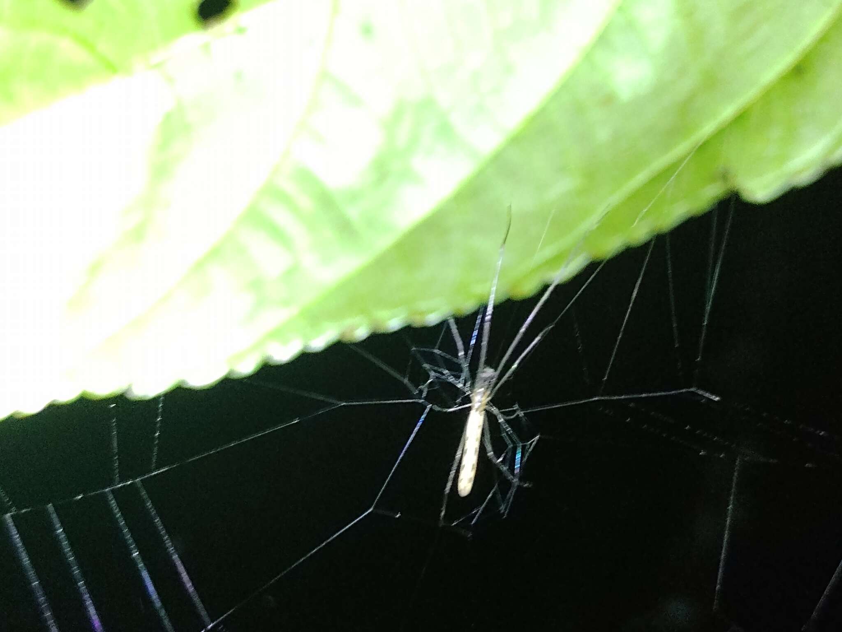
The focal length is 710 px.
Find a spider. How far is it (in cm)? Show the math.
Pixel: (487, 389)
Endpoints: (442, 517), (510, 209)
Span in the image = √((510 − 442)² + (517 − 209)²) = 315 px
True span ≈ 2.6 cm
Distance = focal length × true span / span in the image = 710 × 2.6 / 315 = 5.9 cm
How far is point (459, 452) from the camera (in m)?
0.057
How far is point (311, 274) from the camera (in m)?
0.029
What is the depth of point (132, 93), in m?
0.027
